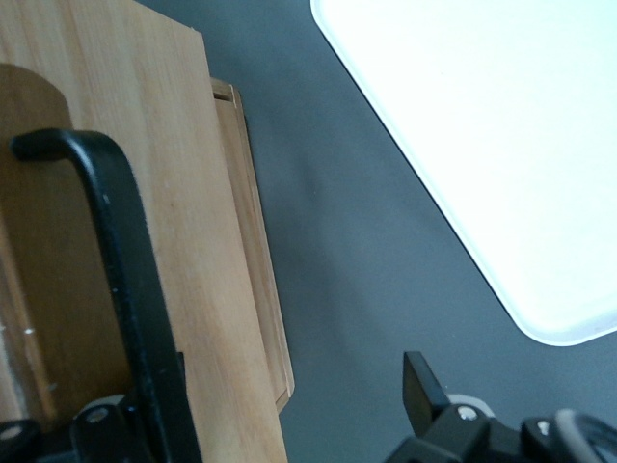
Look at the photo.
1. which is nearer, the surface at (567, 371) or the surface at (88, 412)
the surface at (88, 412)
2. If I'm looking through this camera, how far away is the surface at (323, 429)?
about 0.428 meters
3. Find the distance between the surface at (545, 28) and the camera.
about 0.274 meters
4. What depth does the camera see the surface at (559, 405) at?
about 0.324 meters
